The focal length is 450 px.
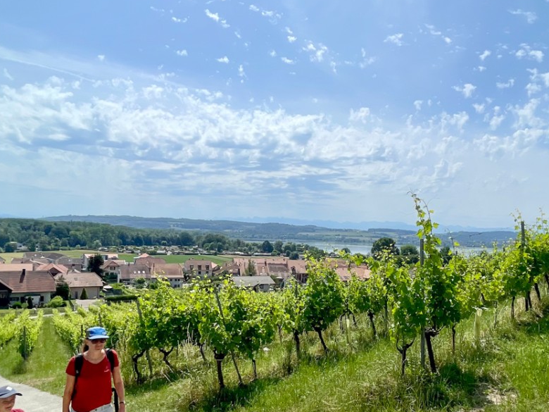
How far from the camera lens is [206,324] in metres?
9.46

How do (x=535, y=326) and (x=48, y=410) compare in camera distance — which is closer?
(x=535, y=326)

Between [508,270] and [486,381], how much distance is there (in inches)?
215

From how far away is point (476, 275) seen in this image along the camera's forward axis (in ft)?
33.0

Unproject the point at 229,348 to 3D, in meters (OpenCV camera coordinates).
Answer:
(-0.91, 3.07, 9.25)

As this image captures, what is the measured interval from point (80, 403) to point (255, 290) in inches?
293

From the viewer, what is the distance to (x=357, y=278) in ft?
43.4

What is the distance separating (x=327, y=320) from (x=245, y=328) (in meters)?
3.20

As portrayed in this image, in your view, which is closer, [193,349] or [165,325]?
[165,325]

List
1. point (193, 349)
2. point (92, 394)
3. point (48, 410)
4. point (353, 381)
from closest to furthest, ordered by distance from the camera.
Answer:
point (92, 394), point (353, 381), point (48, 410), point (193, 349)

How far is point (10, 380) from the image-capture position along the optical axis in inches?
789

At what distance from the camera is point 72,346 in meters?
26.6

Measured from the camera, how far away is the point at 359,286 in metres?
12.7

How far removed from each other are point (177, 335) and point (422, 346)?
791 centimetres

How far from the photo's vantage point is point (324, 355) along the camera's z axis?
10528 millimetres

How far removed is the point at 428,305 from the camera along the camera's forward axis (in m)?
7.43

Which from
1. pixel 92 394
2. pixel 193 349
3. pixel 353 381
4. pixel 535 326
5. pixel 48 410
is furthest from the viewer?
pixel 193 349

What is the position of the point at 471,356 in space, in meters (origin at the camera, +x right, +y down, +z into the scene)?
(3.64, 2.81, 7.62)

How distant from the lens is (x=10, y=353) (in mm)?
28524

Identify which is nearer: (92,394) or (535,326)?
(92,394)

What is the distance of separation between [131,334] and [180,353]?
3169 mm

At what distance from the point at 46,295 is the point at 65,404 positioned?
80729 millimetres

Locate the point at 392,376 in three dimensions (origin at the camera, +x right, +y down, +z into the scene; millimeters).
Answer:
(2040, 2963, 7201)
